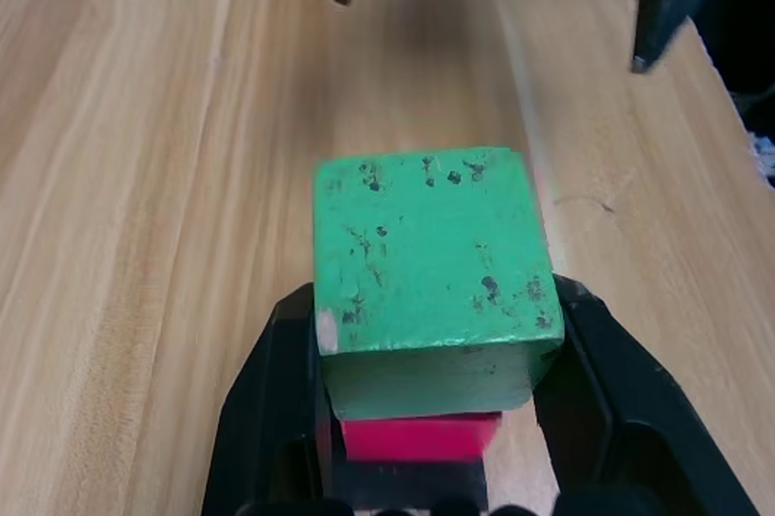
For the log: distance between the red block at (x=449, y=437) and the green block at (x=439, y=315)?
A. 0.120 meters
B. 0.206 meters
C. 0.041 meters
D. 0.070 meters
D
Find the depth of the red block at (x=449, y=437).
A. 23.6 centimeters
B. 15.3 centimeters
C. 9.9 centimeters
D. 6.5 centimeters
B
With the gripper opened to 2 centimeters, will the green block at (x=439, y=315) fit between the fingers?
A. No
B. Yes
A
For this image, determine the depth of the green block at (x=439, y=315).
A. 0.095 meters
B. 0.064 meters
A
